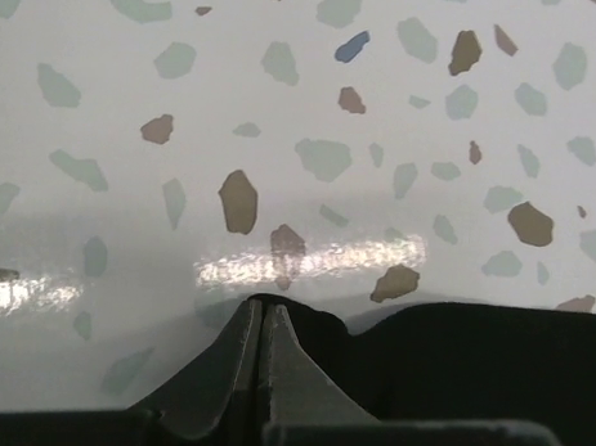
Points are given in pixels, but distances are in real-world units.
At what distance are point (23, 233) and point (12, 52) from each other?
2.14 inches

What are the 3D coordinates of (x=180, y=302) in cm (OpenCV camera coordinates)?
(-3.6, 2.4, 15.3)

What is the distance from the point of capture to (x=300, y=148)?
0.17m

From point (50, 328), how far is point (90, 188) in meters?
0.04

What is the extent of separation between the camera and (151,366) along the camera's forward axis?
5.85 inches

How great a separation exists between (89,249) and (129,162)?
29mm

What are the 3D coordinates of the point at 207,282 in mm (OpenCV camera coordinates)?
(-28, 18, 156)

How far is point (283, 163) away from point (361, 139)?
0.03 meters

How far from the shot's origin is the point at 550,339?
0.19 m

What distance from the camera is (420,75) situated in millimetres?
185

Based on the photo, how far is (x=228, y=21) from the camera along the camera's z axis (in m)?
0.17

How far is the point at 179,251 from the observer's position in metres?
0.15

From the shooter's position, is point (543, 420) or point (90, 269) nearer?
point (90, 269)

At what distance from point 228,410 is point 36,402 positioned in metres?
0.10

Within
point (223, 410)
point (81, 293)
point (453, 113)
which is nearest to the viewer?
point (223, 410)

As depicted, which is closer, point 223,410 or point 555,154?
point 223,410

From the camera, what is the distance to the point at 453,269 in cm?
18.0

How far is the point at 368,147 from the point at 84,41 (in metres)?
0.10

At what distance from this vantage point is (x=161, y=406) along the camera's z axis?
74 mm

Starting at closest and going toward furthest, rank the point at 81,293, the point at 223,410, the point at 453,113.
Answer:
the point at 223,410
the point at 81,293
the point at 453,113

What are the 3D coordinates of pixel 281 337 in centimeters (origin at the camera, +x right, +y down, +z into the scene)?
(-0.4, 2.5, 11.0)

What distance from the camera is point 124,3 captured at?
0.16 m

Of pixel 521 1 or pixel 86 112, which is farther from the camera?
pixel 521 1
